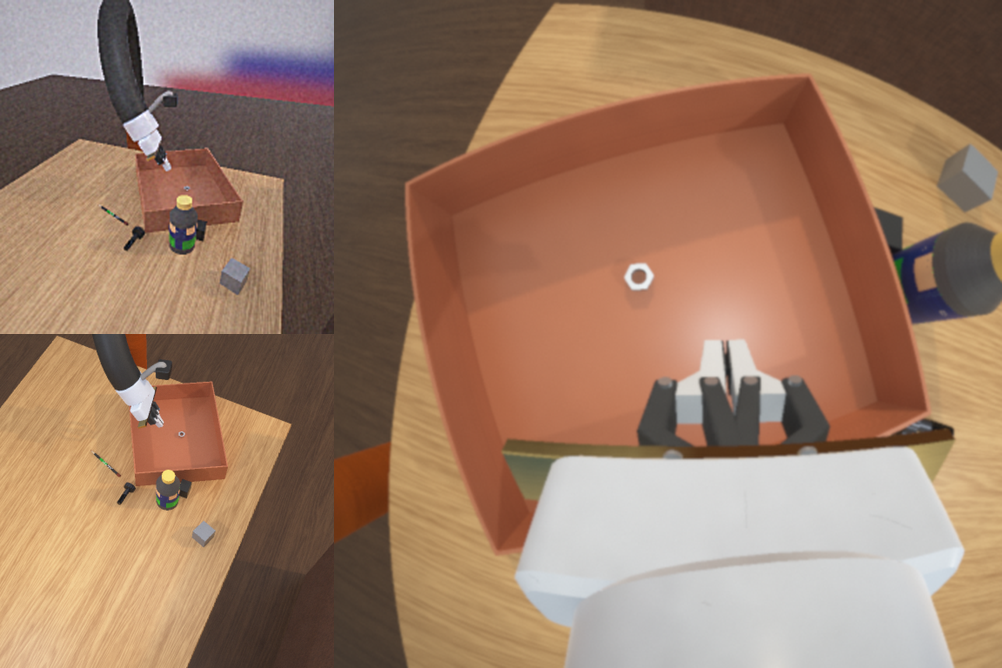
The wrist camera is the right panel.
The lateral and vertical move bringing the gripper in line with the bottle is 133 millimeters to the right and 29 millimeters up.
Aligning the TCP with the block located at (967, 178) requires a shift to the right.
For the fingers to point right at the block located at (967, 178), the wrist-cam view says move up.
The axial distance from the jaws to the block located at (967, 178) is 142 millimeters.
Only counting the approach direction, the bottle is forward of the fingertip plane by 32 millimeters.
